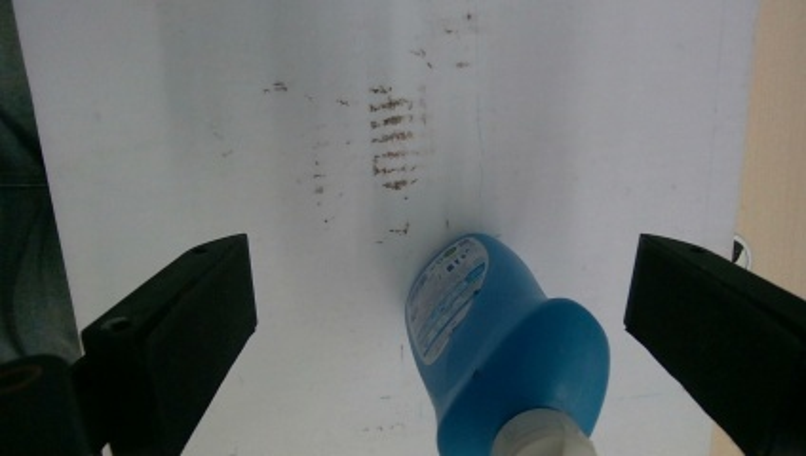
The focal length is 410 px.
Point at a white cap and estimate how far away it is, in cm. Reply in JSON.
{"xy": [540, 432], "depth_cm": 12.9}
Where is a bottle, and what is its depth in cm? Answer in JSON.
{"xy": [510, 350], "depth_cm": 15.4}
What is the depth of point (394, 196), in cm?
29.9
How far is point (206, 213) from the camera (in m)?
0.293
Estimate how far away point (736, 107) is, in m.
0.304
